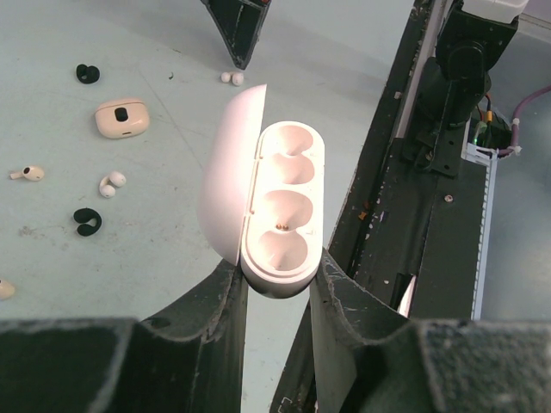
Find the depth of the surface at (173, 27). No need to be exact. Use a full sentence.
Measured from the camera, the surface at (173, 27) is 505 mm away.
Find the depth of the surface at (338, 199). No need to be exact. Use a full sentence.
Measured from the camera, the surface at (338, 199) is 403 mm away.
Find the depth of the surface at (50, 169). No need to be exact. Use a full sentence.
Measured from the camera, the surface at (50, 169) is 381 mm away.
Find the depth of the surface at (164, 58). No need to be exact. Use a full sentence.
Measured from the camera, the surface at (164, 58) is 475 mm away.
